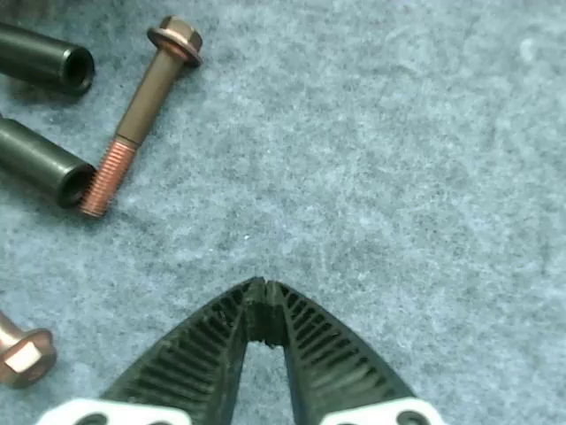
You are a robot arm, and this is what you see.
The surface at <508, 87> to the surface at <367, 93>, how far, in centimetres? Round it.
approximately 5 centimetres
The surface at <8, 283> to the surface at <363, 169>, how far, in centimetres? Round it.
approximately 13 centimetres
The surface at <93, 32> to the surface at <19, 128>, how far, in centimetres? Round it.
approximately 5 centimetres
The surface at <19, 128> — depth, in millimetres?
approximately 135 millimetres
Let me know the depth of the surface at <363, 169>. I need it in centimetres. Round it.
approximately 14 centimetres
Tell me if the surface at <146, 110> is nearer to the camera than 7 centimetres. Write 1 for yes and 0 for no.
0
